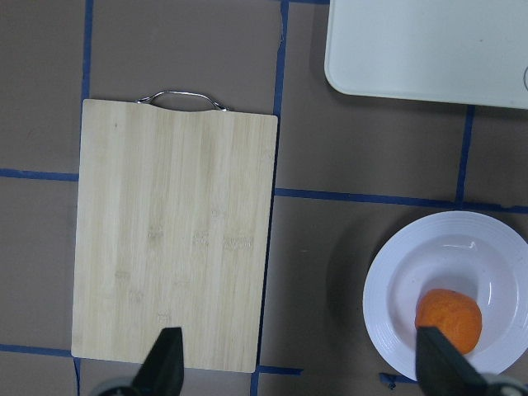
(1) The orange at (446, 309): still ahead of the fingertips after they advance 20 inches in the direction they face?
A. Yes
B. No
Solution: B
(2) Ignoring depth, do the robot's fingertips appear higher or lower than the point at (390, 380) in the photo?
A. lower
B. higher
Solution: B
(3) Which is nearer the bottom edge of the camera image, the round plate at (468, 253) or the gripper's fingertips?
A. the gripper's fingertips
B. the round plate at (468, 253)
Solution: A
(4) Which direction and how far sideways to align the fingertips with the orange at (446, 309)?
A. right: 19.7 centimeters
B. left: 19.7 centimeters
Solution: A
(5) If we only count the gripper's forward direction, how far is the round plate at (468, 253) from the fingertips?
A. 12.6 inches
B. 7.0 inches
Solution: A
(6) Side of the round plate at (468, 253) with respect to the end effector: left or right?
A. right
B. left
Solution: A
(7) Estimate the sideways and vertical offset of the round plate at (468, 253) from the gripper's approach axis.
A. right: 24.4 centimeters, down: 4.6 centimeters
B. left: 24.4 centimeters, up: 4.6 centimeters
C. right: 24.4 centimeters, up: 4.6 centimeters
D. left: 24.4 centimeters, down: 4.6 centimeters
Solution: A
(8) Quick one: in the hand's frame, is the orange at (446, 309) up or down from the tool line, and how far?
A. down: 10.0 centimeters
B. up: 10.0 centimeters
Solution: A
